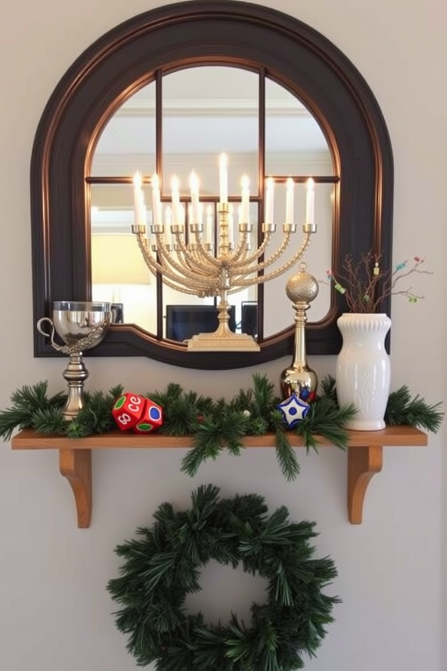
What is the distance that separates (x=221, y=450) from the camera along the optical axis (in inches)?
37.0

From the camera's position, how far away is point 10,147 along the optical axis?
0.92 m

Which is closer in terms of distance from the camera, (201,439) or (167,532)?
(201,439)

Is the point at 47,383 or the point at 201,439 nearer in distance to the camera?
the point at 201,439

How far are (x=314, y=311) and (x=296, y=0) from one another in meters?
0.57

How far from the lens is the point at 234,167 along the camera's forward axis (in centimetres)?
96

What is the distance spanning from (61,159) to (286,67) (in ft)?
1.44

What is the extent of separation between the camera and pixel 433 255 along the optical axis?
939 millimetres

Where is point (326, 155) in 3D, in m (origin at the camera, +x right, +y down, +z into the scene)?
(0.19, -0.34, 0.94)

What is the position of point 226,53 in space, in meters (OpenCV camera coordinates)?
(0.01, -0.51, 0.91)

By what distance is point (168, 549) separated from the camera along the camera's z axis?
2.93 ft

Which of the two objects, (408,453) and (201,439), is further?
(408,453)

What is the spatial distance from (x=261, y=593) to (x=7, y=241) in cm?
82

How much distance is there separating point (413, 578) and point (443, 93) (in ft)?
3.01

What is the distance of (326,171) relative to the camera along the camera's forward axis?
0.94 m

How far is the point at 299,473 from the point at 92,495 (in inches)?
15.6

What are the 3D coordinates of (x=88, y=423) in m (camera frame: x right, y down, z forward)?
(-0.21, 0.14, 0.80)

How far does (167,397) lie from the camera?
862 millimetres

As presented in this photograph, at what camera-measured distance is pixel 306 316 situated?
2.94 feet

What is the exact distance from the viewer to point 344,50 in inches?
36.2

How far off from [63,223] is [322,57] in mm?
558
